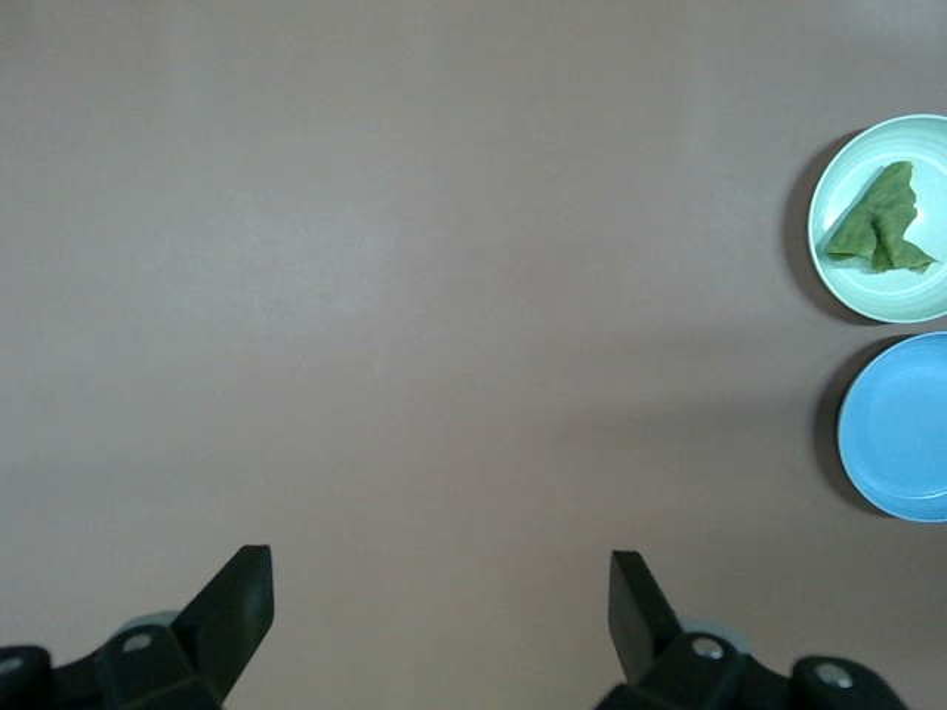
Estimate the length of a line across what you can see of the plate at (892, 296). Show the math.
True span ~ 18.7 cm
Opposite edges: (877, 124), (877, 320)
Span in the image = 320 - 124 = 196 px
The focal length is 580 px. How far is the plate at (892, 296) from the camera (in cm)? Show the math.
Distance from the camera = focal length * true span / span in the image = 580 * 18.7 / 196 = 55.3 cm
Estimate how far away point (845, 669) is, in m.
0.096
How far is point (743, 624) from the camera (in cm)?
62.4
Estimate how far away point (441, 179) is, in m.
0.583
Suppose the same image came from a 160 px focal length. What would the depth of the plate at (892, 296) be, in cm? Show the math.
Distance from the camera = focal length * true span / span in the image = 160 * 18.7 / 196 = 15.3 cm
